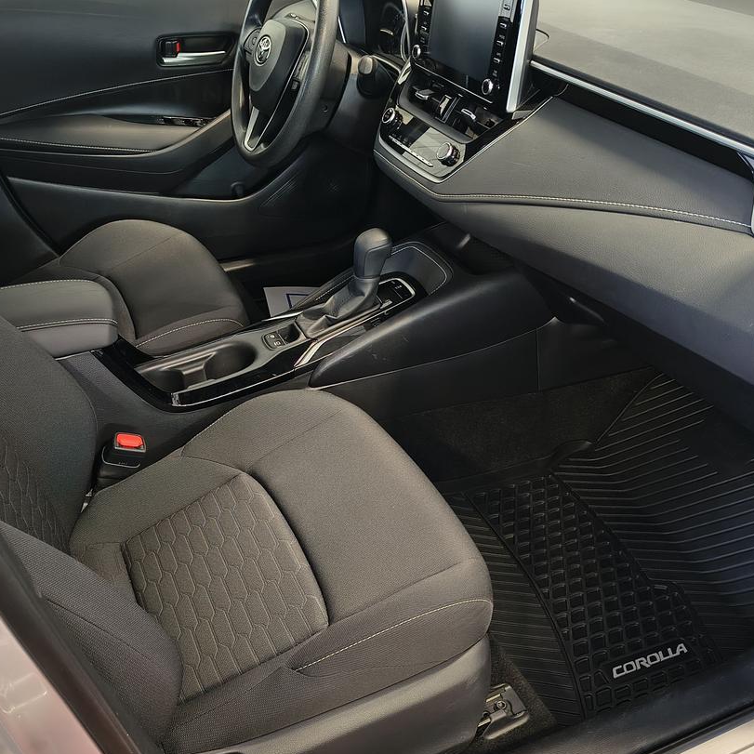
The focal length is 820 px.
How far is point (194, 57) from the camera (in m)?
1.673
